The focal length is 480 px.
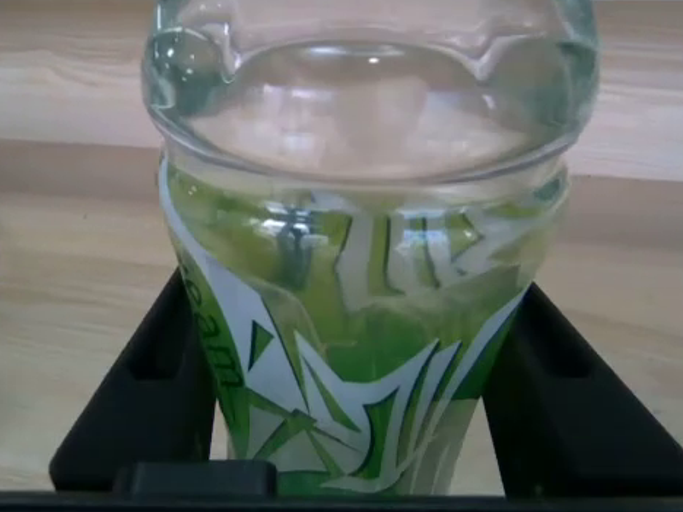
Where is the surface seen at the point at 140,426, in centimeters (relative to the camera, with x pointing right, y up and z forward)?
(-3.1, -2.6, 7.1)

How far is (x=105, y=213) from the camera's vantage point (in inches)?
15.19

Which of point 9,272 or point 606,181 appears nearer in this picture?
point 9,272

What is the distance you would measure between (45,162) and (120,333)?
31.4cm

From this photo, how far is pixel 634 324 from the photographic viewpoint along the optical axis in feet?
0.94

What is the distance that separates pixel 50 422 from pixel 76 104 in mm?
412

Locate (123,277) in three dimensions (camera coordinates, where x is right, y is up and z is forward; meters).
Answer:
(-0.147, -0.015, 0.311)

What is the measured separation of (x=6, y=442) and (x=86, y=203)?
0.812 ft

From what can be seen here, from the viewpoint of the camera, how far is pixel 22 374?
0.24 m

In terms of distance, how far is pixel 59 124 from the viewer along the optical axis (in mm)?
520

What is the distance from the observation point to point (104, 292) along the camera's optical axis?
297mm

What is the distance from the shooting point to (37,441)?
0.669 ft

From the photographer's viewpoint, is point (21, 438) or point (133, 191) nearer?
point (21, 438)

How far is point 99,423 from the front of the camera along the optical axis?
0.07 meters

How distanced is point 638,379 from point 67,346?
0.30 metres

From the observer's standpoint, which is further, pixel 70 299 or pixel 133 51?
pixel 133 51

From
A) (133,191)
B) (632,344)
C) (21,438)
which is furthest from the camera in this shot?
(133,191)

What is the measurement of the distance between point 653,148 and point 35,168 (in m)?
0.59

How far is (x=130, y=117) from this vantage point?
50.3cm

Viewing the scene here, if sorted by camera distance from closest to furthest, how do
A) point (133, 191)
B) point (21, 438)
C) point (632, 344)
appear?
point (21, 438), point (632, 344), point (133, 191)

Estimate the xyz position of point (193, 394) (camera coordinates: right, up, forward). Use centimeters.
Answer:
(-2.5, -2.4, 8.0)

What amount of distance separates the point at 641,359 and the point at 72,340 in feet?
1.02

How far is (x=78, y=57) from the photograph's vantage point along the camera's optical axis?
0.48 meters
